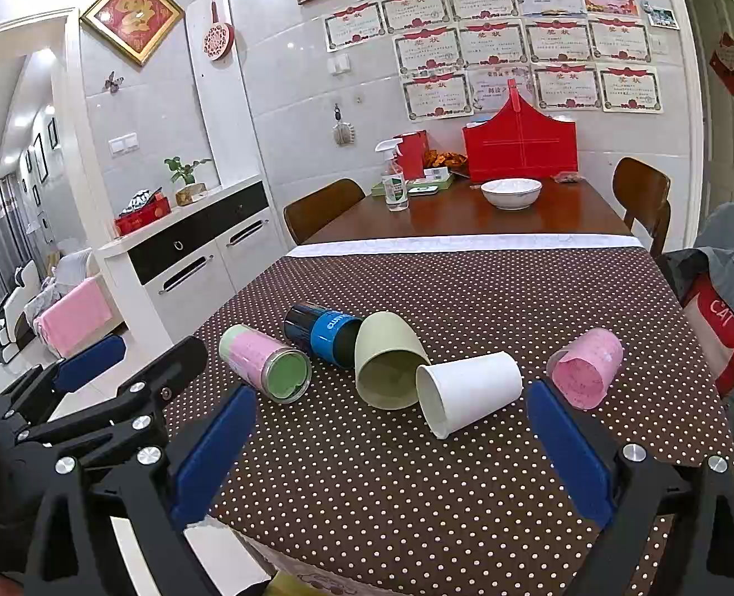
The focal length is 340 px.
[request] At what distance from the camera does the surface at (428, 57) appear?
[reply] 113.8 cm
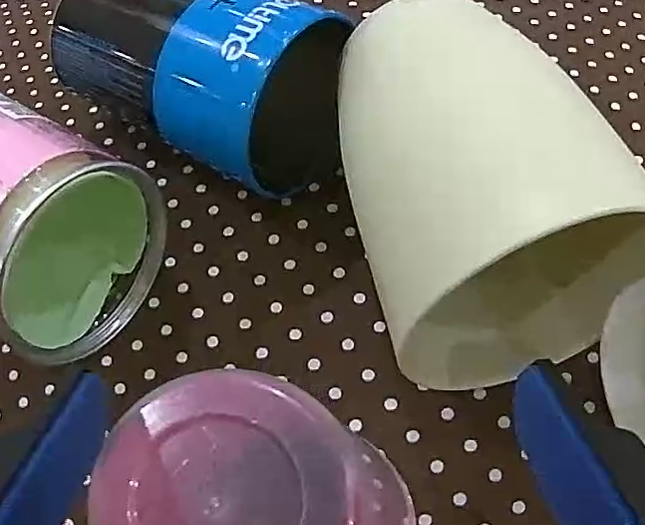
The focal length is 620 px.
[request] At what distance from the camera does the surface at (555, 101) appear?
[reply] 13.7 cm
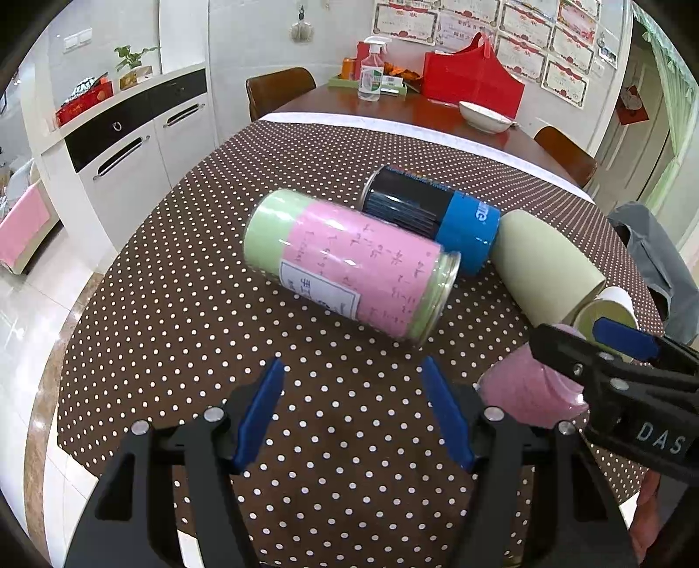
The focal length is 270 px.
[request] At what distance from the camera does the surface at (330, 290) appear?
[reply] 15.6 cm
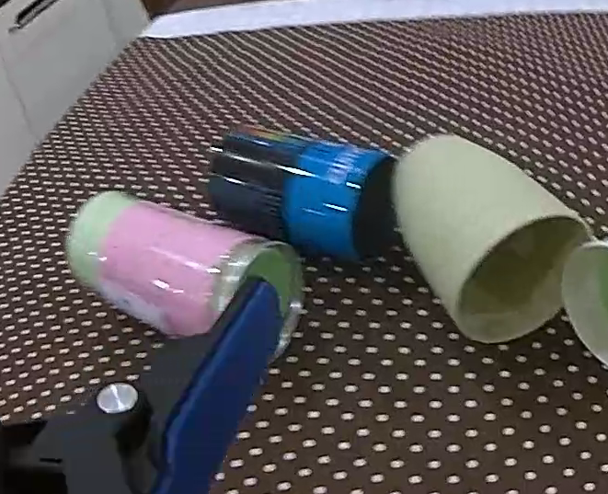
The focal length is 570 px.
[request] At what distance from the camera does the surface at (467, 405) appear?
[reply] 26.5 cm
